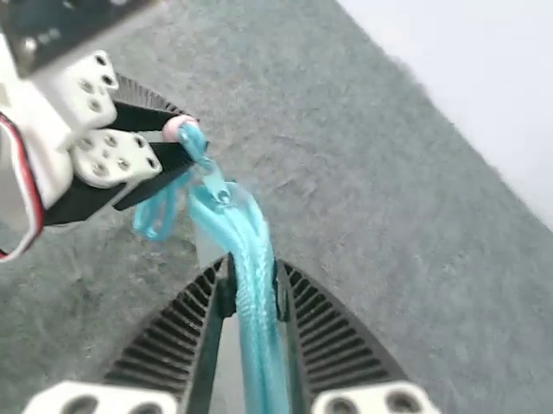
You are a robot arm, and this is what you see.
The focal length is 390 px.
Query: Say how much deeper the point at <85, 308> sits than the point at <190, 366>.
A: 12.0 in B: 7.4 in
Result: B
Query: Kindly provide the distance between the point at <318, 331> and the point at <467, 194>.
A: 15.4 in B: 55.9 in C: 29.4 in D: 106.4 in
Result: A
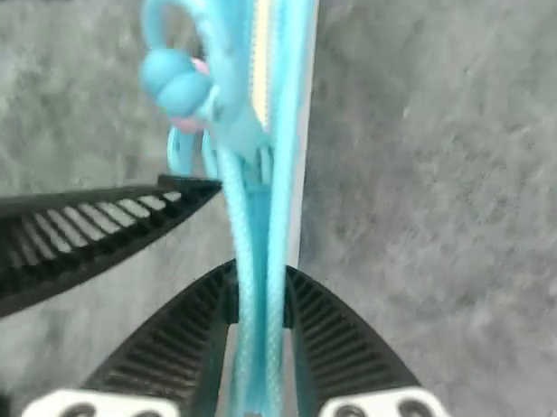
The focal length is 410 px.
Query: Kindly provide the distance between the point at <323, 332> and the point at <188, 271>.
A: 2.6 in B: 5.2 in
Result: B
